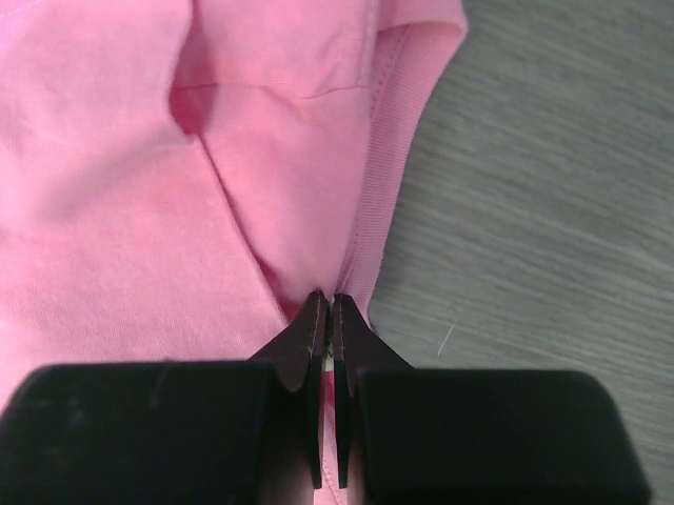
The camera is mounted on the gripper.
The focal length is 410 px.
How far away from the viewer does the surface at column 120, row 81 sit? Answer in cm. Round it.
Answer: That's 12 centimeters.
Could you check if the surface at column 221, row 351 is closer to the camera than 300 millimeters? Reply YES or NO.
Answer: YES
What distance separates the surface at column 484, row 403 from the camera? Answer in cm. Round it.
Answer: It's 3 centimeters away.
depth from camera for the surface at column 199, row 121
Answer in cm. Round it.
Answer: Roughly 13 centimeters.
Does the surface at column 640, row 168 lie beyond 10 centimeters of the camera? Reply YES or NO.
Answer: YES
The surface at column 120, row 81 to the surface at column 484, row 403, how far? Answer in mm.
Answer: Looks like 130 millimeters.
